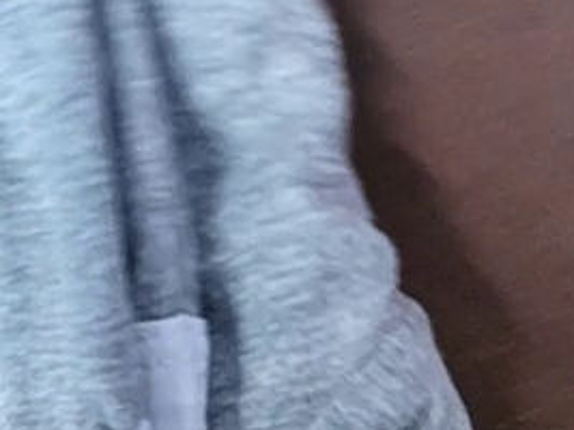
**Question:** Say the depth of the point at (136, 287). I need it in mm.
**Answer:** 94

**Question:** What's the depth to the point at (218, 388), in mm?
**Answer:** 92

**Question:** Depth of the point at (458, 360) from the viewer, in mm?
**Answer:** 104

**Question:** What's the as-the-crow-flies distance from the point at (205, 394) to the point at (218, 388), in mm?
**Answer:** 2

**Question:** Length of the straight line joining the point at (263, 310) and the point at (136, 287), in mm?
**Answer:** 17

**Question:** I'd like the distance from the camera to the point at (377, 153). I need it in mm.
**Answer:** 107

**Question:** how far away is the point at (205, 394) from the camera in this shot
I need it in mm.
**Answer:** 92

